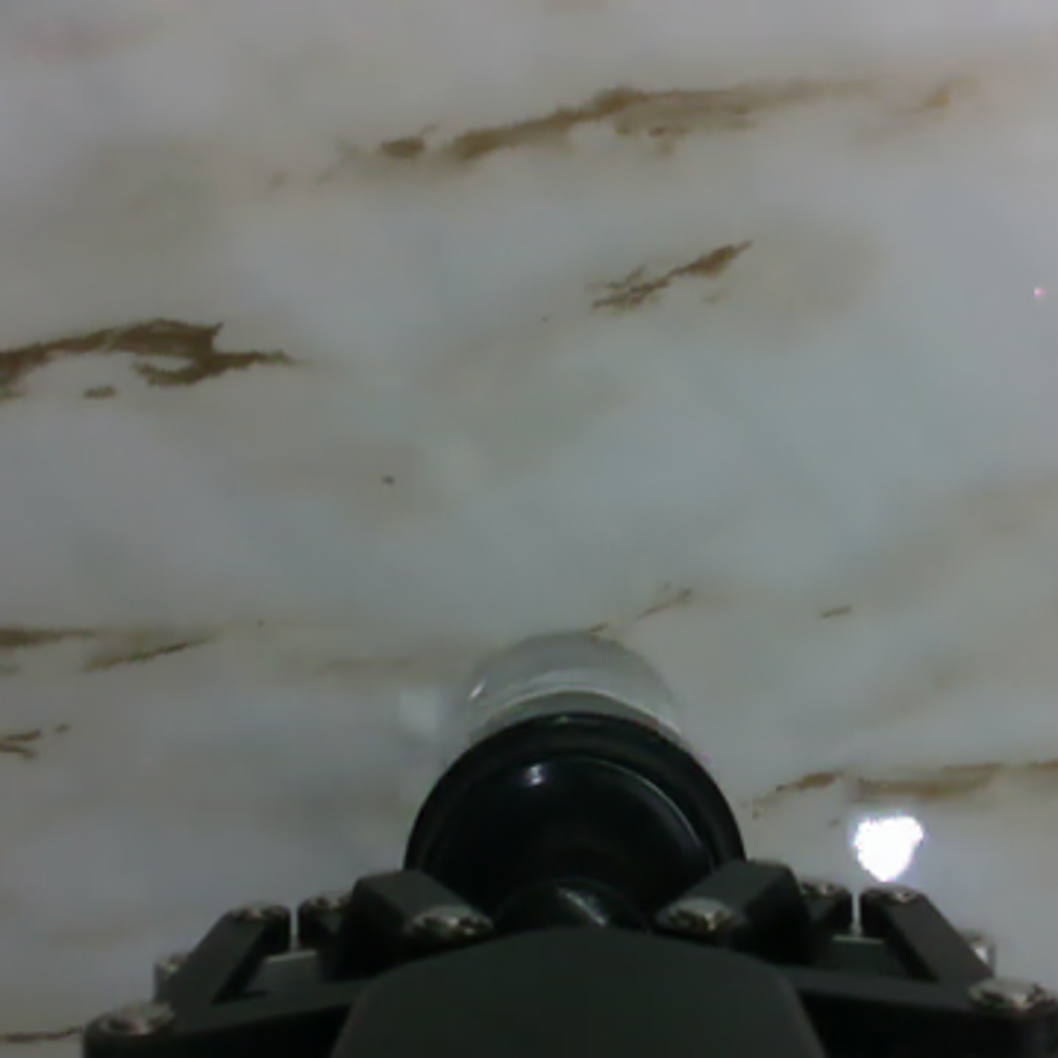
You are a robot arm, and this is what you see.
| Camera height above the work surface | 14 in |
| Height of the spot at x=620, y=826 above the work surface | 6 in |
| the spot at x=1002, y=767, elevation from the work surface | 0 in |
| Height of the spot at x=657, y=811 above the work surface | 6 in |
